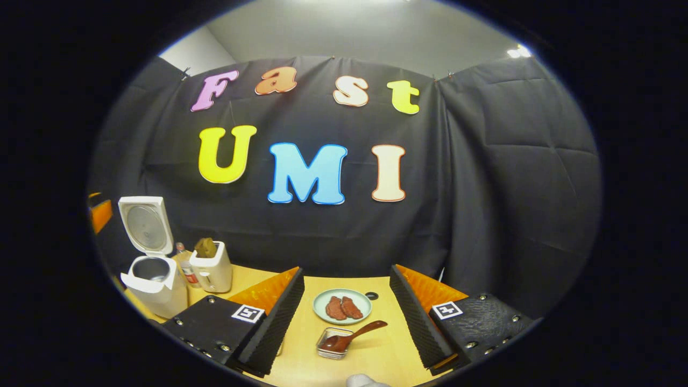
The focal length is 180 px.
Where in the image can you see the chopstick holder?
(332,344)

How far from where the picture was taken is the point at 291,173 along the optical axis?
0.73 metres

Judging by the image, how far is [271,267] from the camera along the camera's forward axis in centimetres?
73.5

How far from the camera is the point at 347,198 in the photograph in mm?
776

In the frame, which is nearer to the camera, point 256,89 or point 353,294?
point 353,294

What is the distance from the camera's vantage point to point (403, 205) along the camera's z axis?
807mm

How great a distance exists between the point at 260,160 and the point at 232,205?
0.27 metres

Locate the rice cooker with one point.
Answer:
[152,272]

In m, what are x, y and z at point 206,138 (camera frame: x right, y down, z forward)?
(-0.677, -0.316, 0.612)

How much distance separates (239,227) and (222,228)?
3.90 inches

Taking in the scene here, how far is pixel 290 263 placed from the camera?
0.75 metres

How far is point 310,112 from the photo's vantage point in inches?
28.52

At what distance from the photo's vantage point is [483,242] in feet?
1.75

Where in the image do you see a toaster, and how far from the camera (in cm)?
[212, 268], 38.8 cm

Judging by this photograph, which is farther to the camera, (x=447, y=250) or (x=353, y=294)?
(x=447, y=250)

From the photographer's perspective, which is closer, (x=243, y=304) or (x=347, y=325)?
(x=243, y=304)

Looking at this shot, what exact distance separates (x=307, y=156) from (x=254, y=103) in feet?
1.43

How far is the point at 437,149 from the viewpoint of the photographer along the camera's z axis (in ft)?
2.67

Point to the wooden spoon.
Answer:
(352,337)

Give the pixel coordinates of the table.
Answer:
[375, 356]

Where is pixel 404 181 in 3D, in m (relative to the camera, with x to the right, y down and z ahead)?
(0.293, -0.066, 0.807)

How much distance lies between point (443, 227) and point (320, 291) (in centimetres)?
67.1
